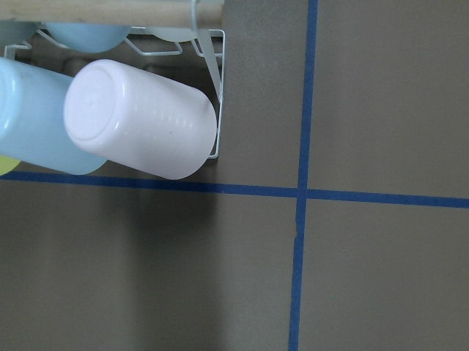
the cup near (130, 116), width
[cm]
Approximately 6.2 cm.
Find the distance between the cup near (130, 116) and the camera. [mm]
Approximately 196 mm.
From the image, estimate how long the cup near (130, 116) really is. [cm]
Approximately 10.1 cm.
